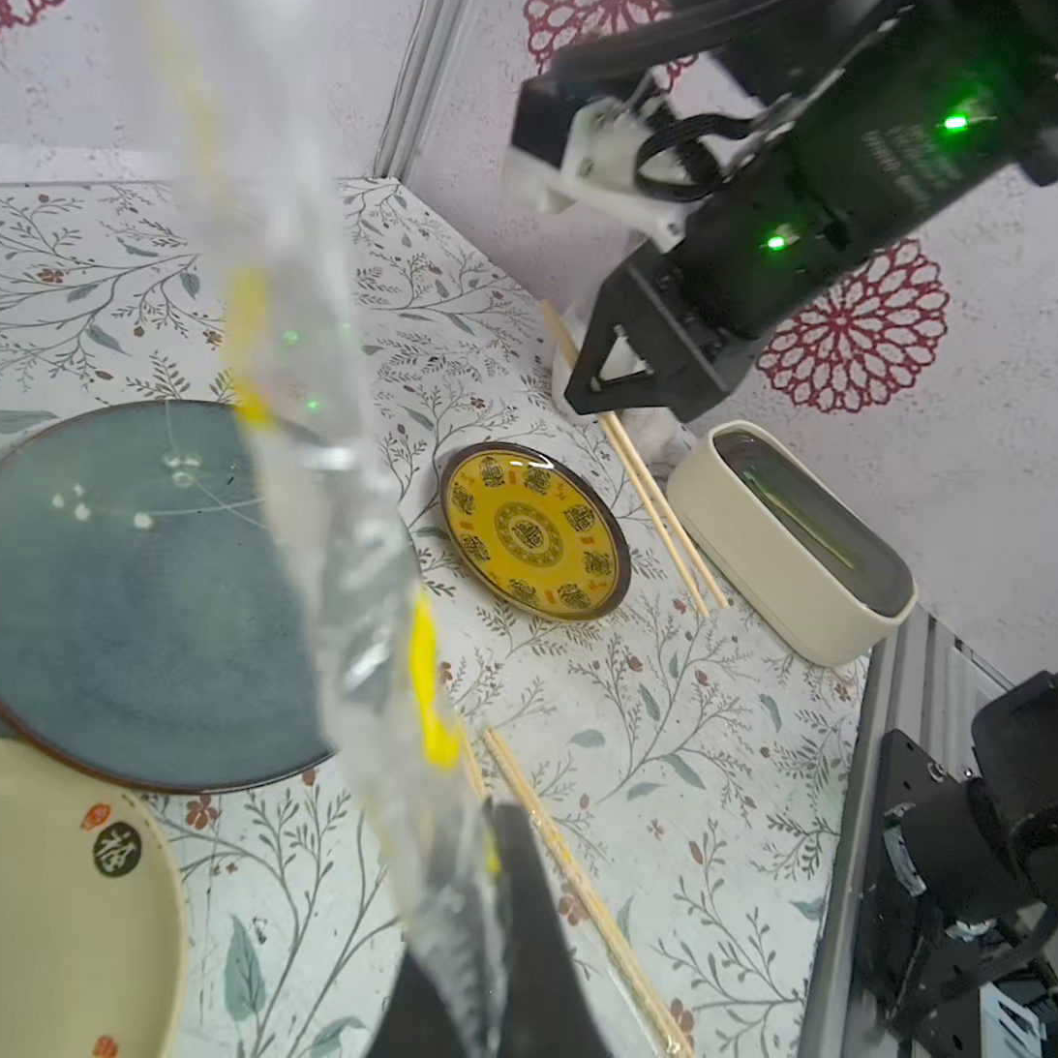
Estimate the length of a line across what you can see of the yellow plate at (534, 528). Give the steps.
Actual span ≈ 14.9 cm
Opposite edges: (445, 470), (624, 595)
Apparent span = √((624 - 445)² + (595 - 470)²) = 218 px
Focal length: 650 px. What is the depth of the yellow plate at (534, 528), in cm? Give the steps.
Distance = focal length × actual span / apparent span = 650 × 14.9 / 218 = 44.4 cm
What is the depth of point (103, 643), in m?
0.28
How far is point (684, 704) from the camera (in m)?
0.43
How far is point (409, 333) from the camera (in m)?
0.58
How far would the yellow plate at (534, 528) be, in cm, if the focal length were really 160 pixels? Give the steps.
Distance = focal length × actual span / apparent span = 160 × 14.9 / 218 = 10.9 cm
